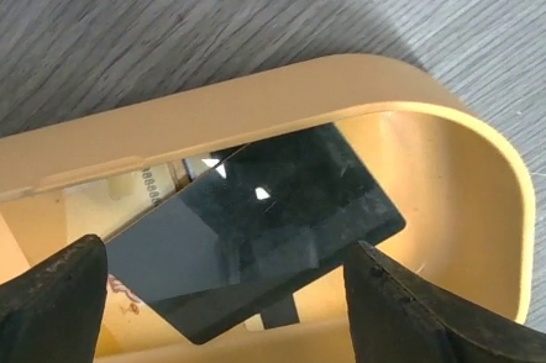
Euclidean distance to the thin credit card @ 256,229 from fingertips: 19 millimeters
